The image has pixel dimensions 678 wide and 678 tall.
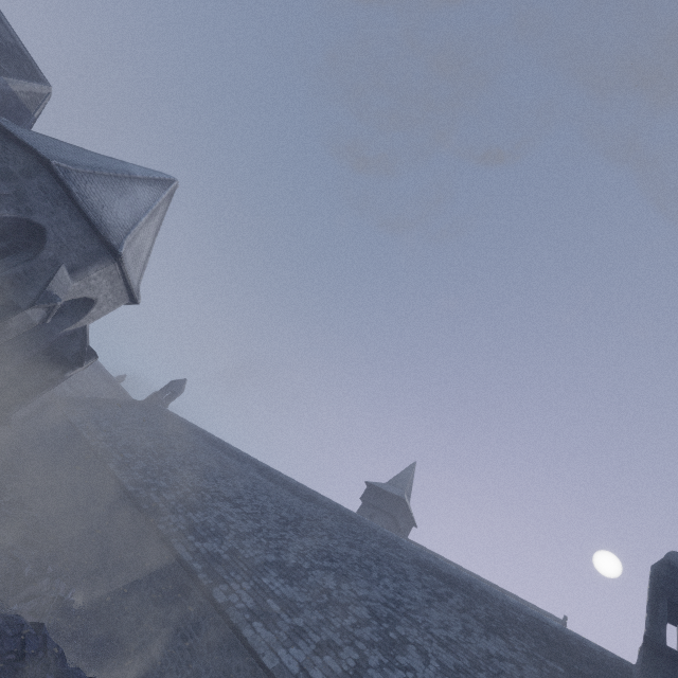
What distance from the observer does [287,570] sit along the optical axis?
40.3ft

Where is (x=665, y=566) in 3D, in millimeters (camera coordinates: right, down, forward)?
(11162, 7761, 11578)

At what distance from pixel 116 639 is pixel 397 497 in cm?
2350

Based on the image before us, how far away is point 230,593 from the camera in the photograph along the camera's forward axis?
10656mm

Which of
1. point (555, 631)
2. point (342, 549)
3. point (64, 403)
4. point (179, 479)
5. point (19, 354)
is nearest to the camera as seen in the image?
point (19, 354)

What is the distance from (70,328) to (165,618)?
32.3 feet

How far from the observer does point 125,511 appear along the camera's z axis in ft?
50.7

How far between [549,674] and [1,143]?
21.5 m

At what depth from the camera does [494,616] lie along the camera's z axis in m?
11.8

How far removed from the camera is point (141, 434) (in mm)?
25656

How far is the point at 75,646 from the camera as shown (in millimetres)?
8797

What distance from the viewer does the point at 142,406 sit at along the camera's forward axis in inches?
1401

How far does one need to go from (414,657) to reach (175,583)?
794cm

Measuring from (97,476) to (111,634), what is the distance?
33.0 feet

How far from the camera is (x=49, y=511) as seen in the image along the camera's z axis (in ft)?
55.2

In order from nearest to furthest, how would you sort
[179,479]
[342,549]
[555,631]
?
[555,631] < [342,549] < [179,479]

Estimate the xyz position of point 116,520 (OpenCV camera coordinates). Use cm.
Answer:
(-998, 813, 1516)

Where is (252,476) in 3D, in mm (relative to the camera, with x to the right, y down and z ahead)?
(-5555, 8827, 21812)

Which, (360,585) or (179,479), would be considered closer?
(360,585)

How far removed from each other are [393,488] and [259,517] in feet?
61.2

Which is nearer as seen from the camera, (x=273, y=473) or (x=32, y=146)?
(x=32, y=146)

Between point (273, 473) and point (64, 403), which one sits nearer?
point (273, 473)

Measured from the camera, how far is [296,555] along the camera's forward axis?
43.7 feet
